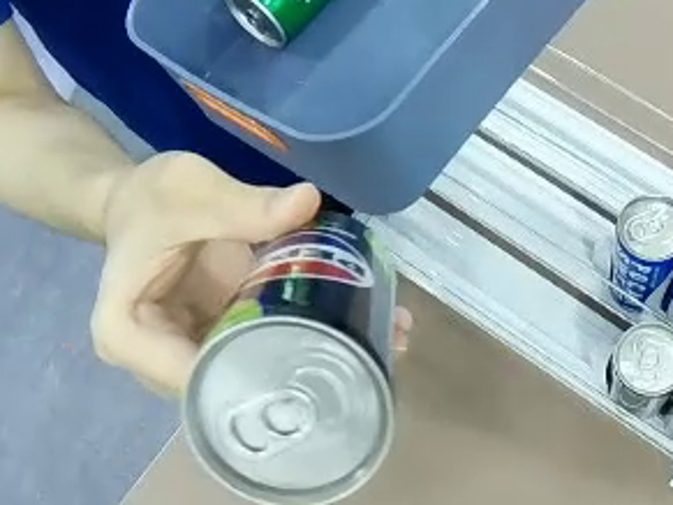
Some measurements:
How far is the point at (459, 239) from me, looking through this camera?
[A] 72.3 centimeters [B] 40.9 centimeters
[A] 72.3 centimeters
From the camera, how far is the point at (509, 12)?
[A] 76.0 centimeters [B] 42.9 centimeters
[B] 42.9 centimeters
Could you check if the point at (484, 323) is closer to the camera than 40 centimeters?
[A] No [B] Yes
[A] No
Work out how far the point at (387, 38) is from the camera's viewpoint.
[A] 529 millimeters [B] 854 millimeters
[A] 529 millimeters
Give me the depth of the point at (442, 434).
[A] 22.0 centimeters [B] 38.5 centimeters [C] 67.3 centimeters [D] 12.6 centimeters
[C] 67.3 centimeters
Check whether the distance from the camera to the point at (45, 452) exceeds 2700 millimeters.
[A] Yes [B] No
[B] No
